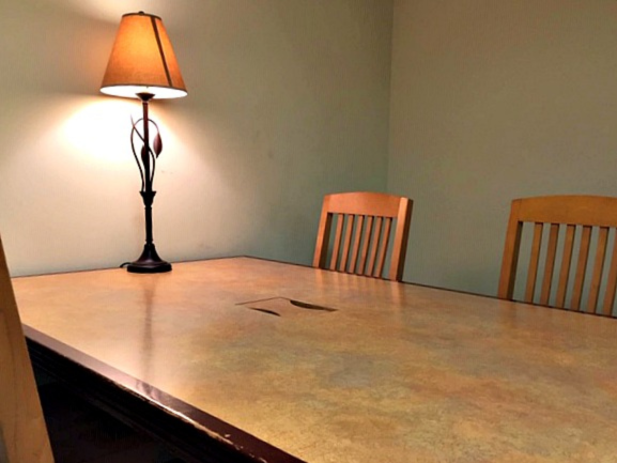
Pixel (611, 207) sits 2.57 meters from the camera.
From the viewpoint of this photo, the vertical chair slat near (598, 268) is 2.55 meters away.
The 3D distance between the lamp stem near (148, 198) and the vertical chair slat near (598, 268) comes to 1.43 meters.
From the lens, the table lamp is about 2.74 meters away.
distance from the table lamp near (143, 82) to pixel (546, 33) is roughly 1.64 meters
